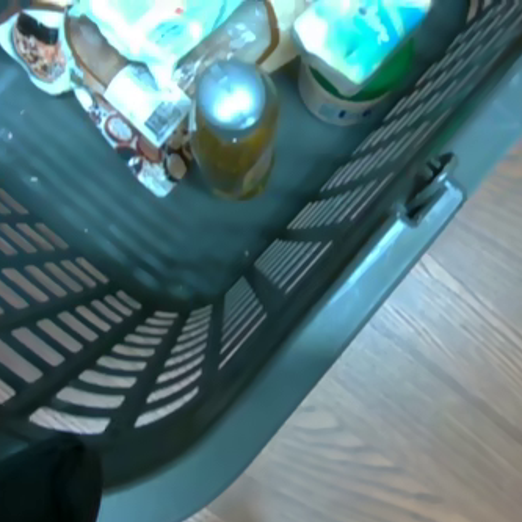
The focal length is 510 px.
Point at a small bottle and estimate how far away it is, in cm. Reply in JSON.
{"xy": [234, 118], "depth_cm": 22.6}
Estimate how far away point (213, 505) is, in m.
0.421
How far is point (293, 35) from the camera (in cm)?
29.1
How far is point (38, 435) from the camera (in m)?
0.164
